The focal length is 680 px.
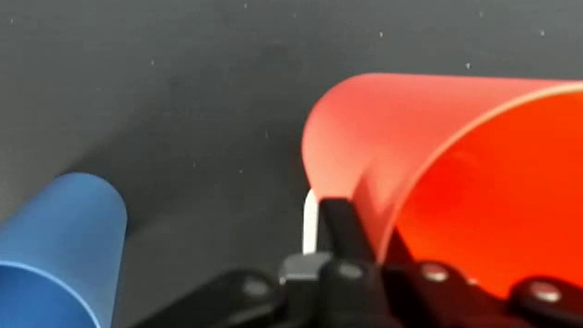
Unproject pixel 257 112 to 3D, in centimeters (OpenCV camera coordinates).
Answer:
(-2.2, -3.2, 41.9)

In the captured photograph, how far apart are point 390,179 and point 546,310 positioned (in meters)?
0.047

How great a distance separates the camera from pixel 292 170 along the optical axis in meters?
0.434

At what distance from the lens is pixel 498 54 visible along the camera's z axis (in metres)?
0.417

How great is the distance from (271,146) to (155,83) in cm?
8.2

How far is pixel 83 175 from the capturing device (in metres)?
0.422

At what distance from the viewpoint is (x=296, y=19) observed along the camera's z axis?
0.401 metres

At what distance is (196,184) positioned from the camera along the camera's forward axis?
43.3 centimetres

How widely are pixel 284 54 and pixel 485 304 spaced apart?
302mm

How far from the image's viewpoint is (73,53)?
39.9cm

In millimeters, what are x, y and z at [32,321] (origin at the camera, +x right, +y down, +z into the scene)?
(-148, 90, 374)

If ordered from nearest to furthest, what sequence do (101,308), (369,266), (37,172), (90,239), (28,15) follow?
1. (369,266)
2. (101,308)
3. (90,239)
4. (28,15)
5. (37,172)

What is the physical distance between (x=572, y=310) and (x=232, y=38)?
1.020 ft

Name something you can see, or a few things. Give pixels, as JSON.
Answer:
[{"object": "white cup", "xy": [308, 222]}]

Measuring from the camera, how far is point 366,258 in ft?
0.451

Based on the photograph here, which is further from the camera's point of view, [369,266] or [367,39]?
[367,39]

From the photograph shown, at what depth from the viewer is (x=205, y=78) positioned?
1.343 feet

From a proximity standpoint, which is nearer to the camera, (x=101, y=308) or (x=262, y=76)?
(x=101, y=308)
